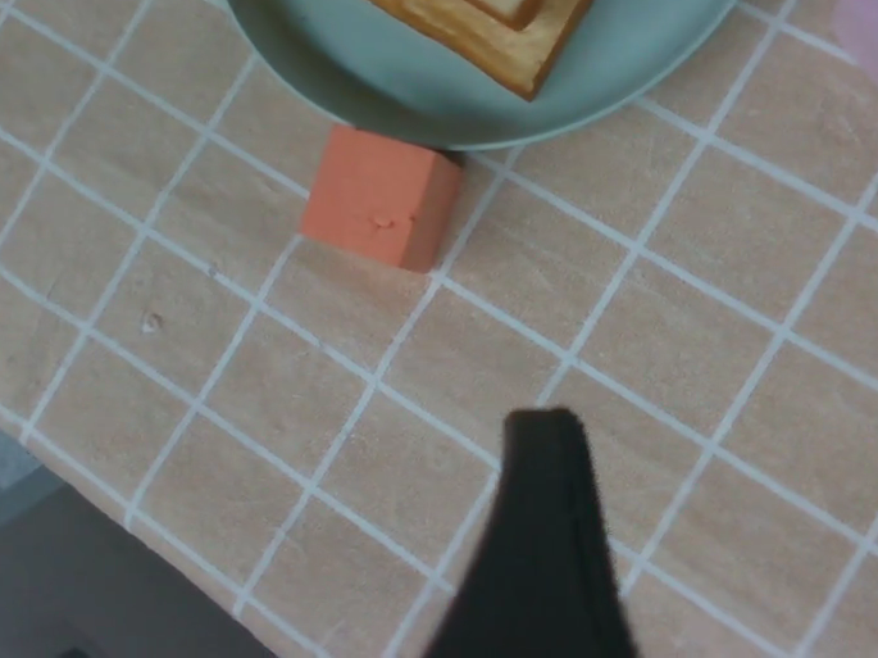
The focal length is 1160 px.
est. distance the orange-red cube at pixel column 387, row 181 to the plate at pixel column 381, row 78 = 5.4 cm
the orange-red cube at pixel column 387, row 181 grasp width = 4.3 cm
